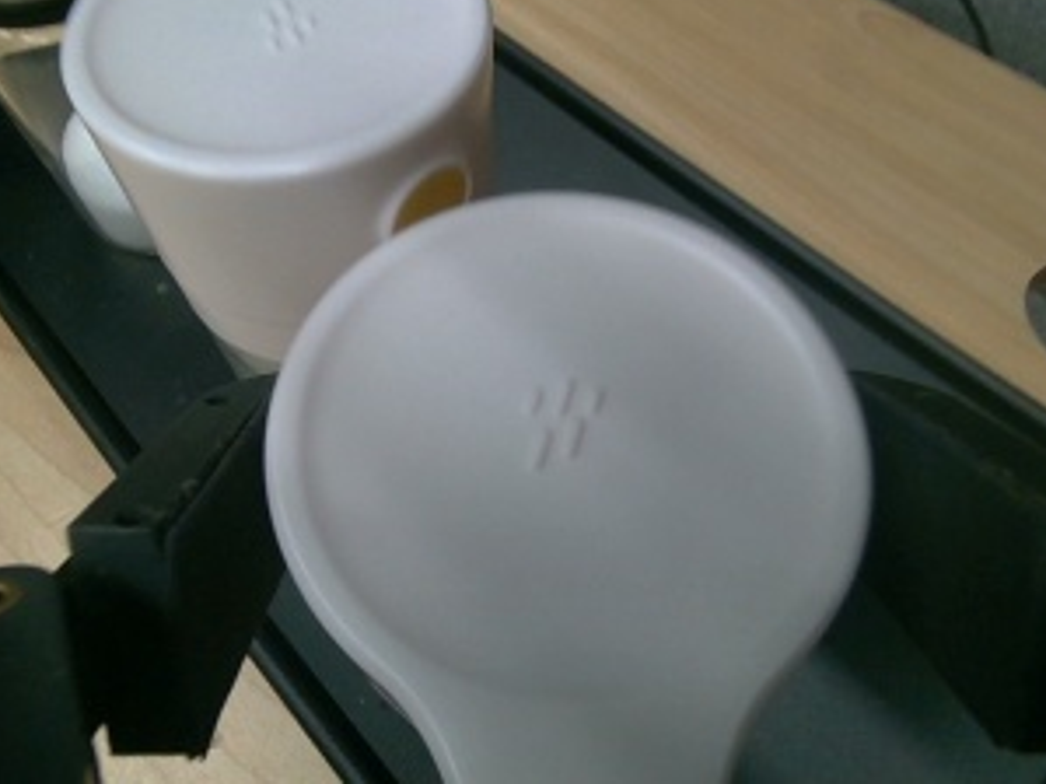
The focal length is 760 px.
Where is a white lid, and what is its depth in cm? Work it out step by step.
Location: (271, 54)
Edges: (64, 56), (481, 56)
Apparent size = 481 - 64 = 417 px
Physical size: about 5.7 cm
Distance from the camera = focal length * physical size / apparent size = 760 * 5.7 / 417 = 10.4 cm
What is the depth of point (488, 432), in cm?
6.4
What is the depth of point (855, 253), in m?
0.26
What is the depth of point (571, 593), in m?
0.06
